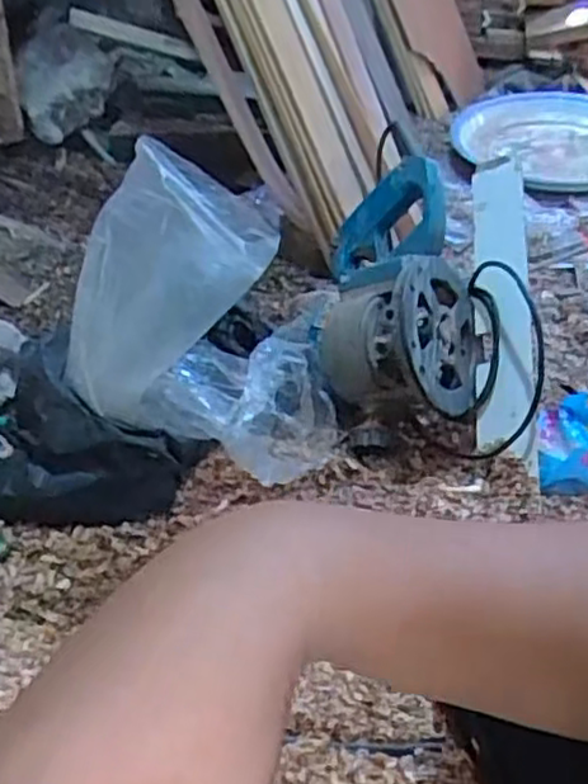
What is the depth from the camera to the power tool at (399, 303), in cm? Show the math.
Edges: (417, 156), (394, 404)
Real size across the line of sight ≈ 24.9 cm
Size in pixels = sqrt((417 - 394)^2 + (404 - 156)^2) = 249 px
Focal length ≈ 830 px
Depth = focal length * real size / size in pixels = 830 * 24.9 / 249 = 83.0 cm
